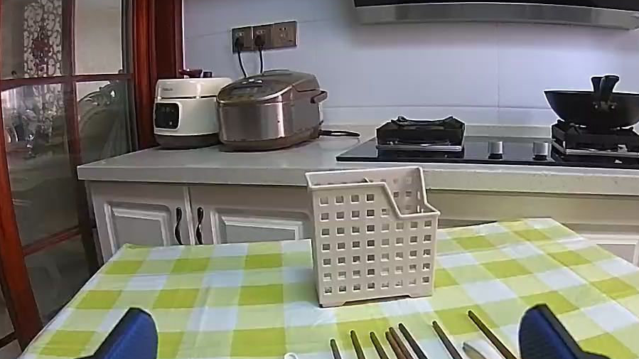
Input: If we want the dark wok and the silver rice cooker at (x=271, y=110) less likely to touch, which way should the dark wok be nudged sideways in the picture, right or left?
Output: right
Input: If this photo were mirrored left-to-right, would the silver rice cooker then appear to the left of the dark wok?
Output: no
